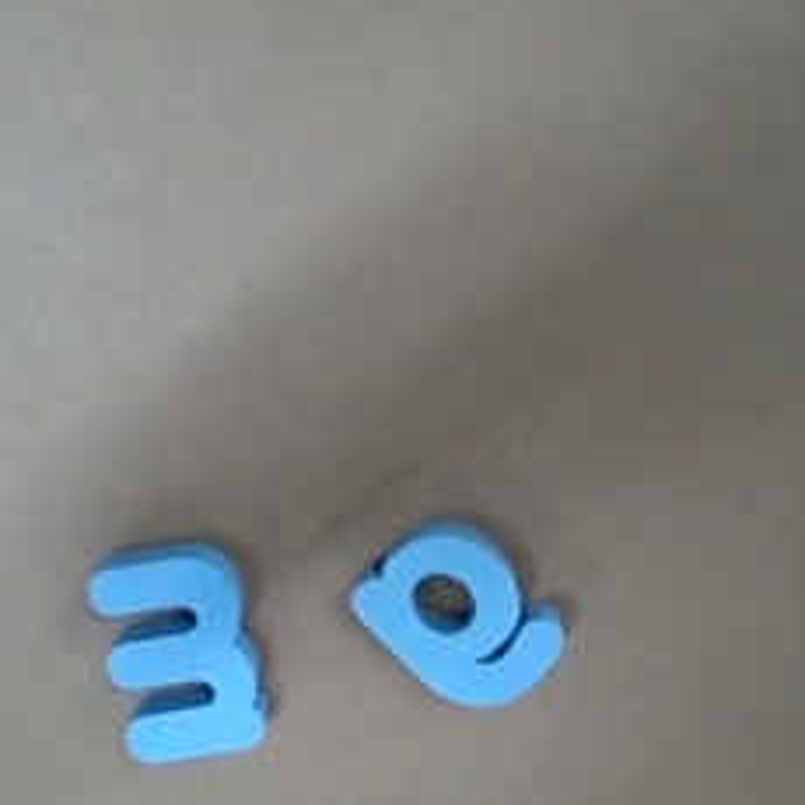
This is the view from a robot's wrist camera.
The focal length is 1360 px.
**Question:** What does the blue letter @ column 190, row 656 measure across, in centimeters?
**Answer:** ~2.4 cm.

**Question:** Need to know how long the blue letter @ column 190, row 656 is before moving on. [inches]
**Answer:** ~1.5 in.

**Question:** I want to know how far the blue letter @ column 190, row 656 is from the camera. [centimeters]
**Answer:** ~22.8 cm.

